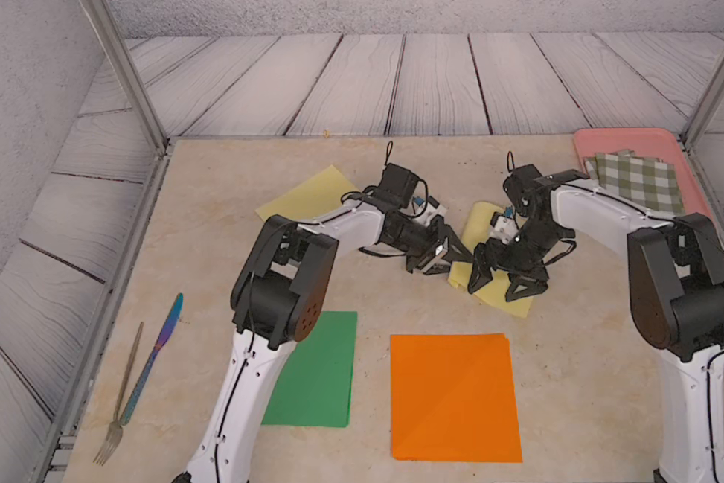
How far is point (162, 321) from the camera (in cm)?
96.0
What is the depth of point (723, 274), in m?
0.59
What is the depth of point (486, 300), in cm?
96.8
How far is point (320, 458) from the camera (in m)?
0.82
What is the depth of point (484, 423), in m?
0.85
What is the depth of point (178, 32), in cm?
107.6
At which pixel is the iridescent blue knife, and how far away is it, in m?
(169, 327), 0.951 m
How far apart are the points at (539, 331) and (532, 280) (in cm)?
10.8
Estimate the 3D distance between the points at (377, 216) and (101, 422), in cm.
52.2
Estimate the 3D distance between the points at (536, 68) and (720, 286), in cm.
64.8
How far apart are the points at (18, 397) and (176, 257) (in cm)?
32.6
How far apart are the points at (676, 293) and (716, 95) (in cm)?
74.8
